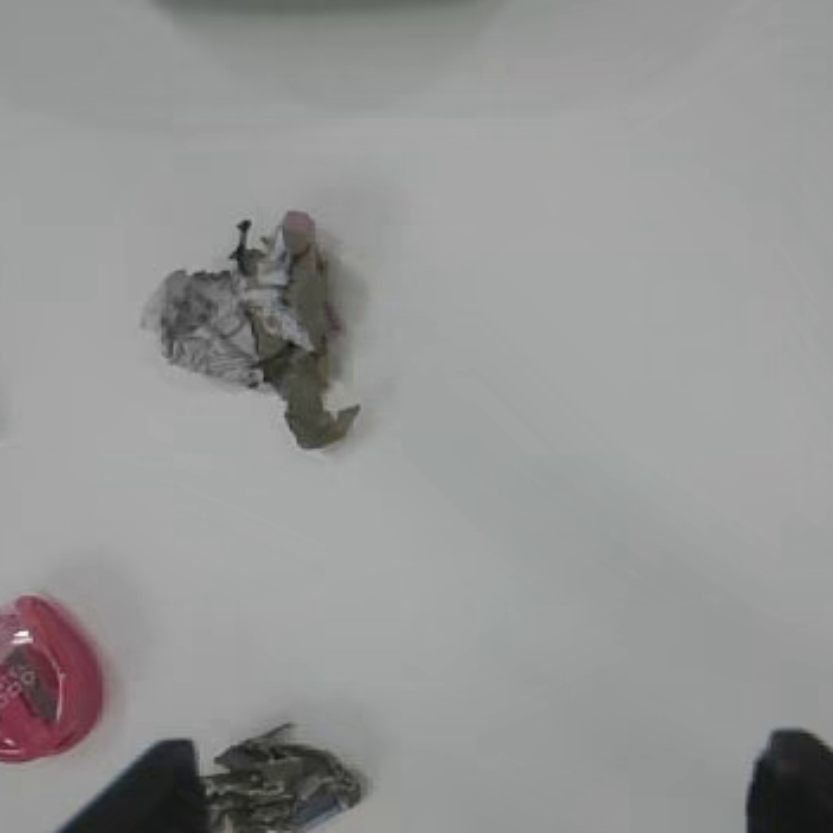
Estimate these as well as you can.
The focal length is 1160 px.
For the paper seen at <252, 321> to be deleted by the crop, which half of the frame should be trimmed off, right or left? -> Left.
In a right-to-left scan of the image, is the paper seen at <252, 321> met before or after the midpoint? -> After.
